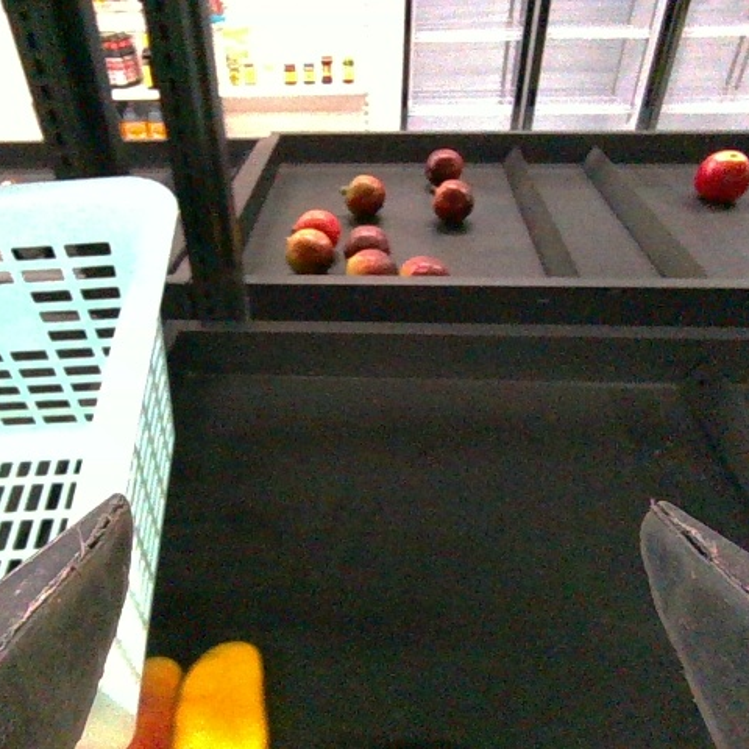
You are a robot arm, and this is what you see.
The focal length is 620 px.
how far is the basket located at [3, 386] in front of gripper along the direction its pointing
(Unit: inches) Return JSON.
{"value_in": 11.7}
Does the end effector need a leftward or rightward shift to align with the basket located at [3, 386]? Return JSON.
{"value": "left"}
